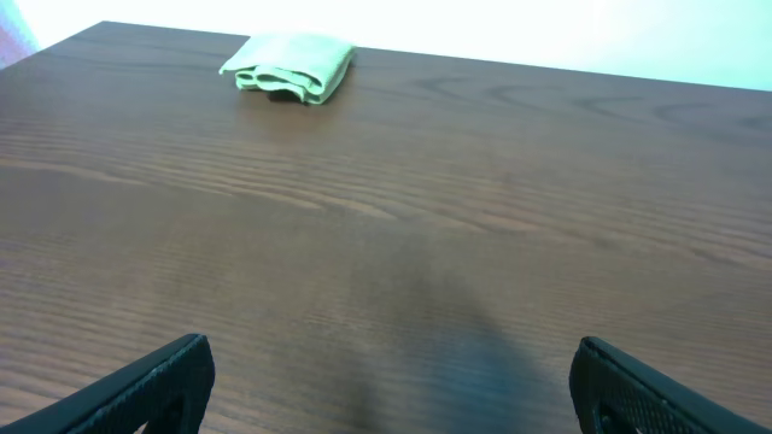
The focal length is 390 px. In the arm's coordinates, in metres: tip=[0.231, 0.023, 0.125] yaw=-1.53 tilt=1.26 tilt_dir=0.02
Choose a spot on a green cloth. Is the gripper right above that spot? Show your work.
Green cloth: at (296, 64)
Going straight down, the gripper lands: below the image
Gap right in the image ≈ -0.097 m
Gap up in the image ≈ 0.380 m
Image right, in the arm's axes = (cos(yaw), sin(yaw)) = (cos(-1.53), sin(-1.53)) = (0.041, -0.999)
Image up, in the arm's axes = (-sin(yaw), cos(yaw)) = (0.999, 0.041)
Move = gap right × image right + gap up × image up = -0.097 × (0.041, -0.999) + 0.380 × (0.999, 0.041) = (0.376, 0.112) m
New position = tip + move = (0.231, 0.023) + (0.376, 0.112) = (0.607, 0.135) m
Distance to move = √(0.376² + 0.112²) = 0.392 m
Lined up (within 0.02 m)? 0.392 ≥ 0.02, so no
